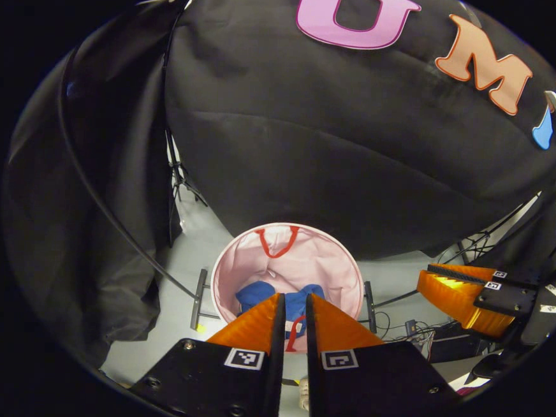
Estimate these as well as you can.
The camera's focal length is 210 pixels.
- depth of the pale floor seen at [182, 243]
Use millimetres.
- 1023 mm
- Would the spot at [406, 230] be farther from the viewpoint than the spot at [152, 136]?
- yep
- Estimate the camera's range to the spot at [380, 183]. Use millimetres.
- 547 mm
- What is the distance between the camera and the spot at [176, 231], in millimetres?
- 971 mm
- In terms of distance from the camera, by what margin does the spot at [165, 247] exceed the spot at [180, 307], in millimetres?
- 144 mm
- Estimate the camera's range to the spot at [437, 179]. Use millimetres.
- 466 mm
